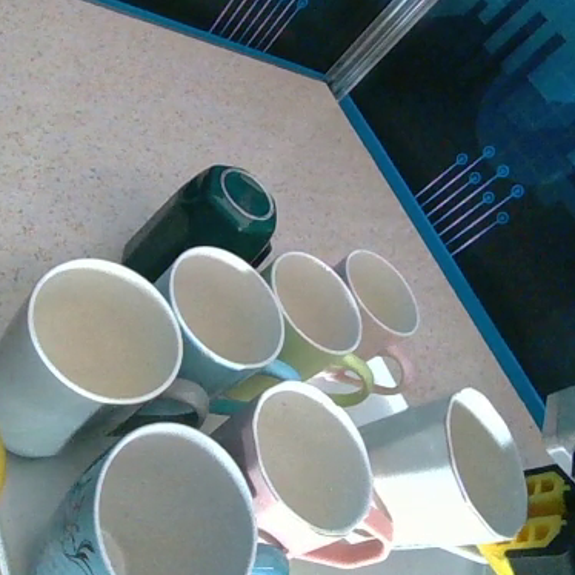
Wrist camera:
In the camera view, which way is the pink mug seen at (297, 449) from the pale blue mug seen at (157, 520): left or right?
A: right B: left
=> A
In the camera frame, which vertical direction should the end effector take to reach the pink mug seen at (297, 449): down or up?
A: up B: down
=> B
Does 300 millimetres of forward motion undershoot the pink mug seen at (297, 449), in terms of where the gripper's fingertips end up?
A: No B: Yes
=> A
